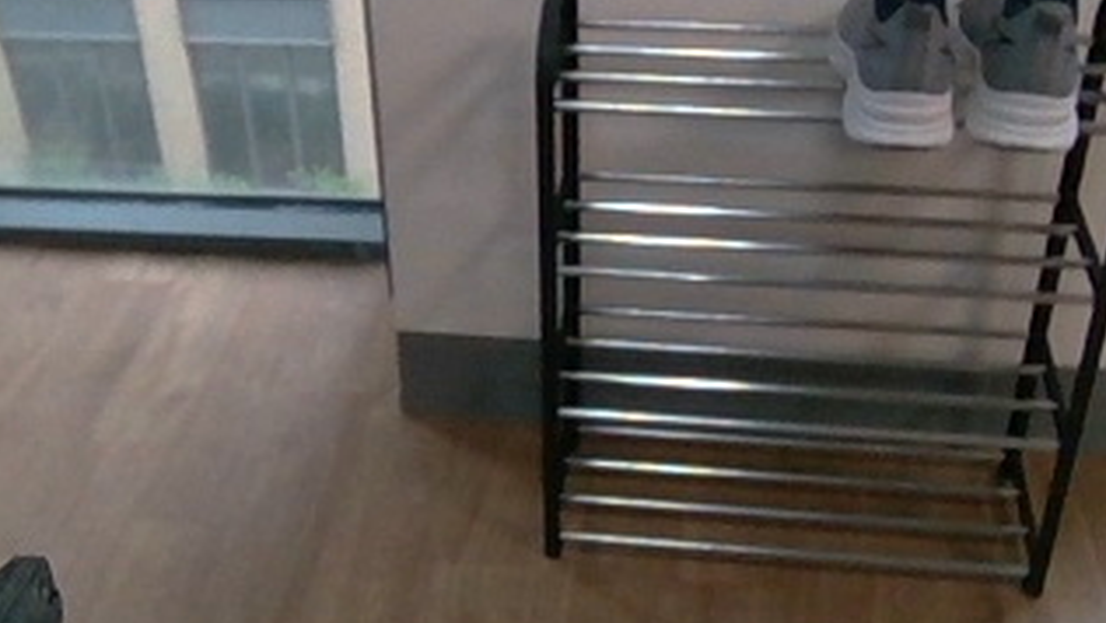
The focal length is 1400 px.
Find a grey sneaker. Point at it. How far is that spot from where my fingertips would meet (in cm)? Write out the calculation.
Where the fingertips would meet: pixel (634, 609), depth ≈ 10.0 cm
Grey sneaker: pixel (894, 36), depth ≈ 104.2 cm
Ahead = object depth − fingertip depth = 104.2 − 10.0 = 94.2 cm
Right of the fingertips ≈ 26.8 cm
Down from the fingertips ≈ -21.7 cm
Straight-line distance = √(ahead² + right² + down²) = √(94.2² + 26.8² + (-21.7)²) = 100.3 cm
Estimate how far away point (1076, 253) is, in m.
1.19
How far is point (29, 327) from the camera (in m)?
1.57
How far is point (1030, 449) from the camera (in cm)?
131.2
